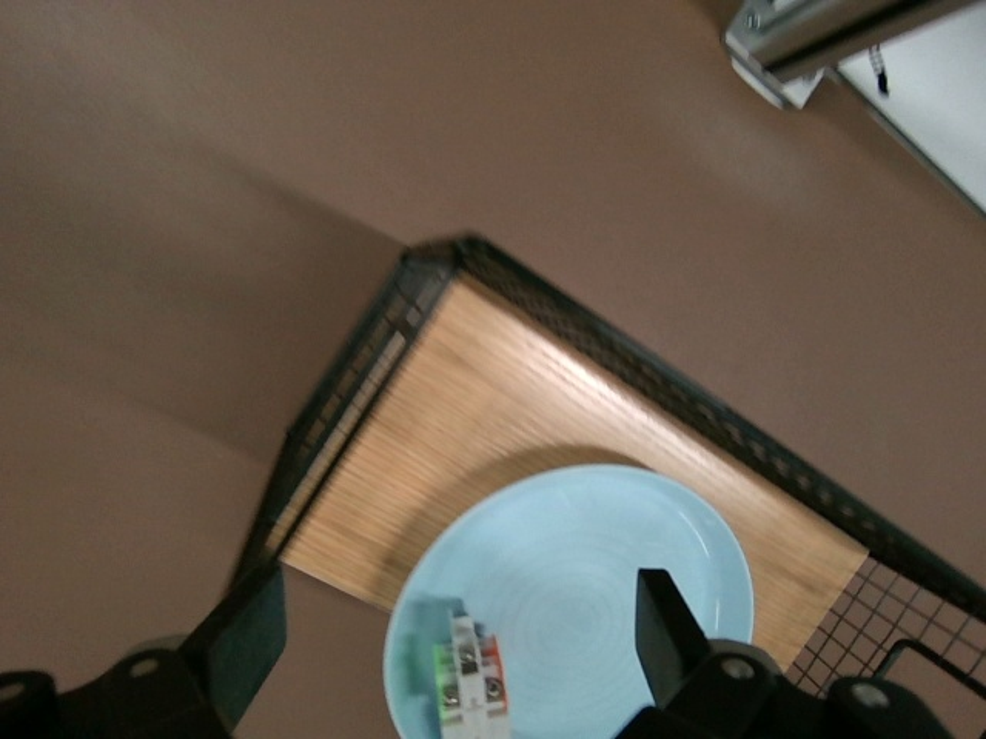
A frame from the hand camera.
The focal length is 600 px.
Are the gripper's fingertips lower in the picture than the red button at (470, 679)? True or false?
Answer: False.
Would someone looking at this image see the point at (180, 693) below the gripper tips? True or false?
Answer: True.
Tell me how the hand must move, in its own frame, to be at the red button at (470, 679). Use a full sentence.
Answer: The hand-frame displacement from the fingertips to the red button at (470, 679) is 0.2 cm to the left, 8.1 cm down and 9.3 cm forward.
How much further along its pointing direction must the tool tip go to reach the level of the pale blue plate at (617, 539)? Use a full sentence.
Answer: Along the tool axis, the pale blue plate at (617, 539) sits beyond the tool tip by 12.5 cm.
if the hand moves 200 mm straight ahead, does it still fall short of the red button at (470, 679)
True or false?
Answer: false
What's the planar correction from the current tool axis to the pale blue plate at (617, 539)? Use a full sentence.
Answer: Aligning the claw with the pale blue plate at (617, 539) in the gripper's own frame takes 6.8 cm to the right and 2.9 cm down.
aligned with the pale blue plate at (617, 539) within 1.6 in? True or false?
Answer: false
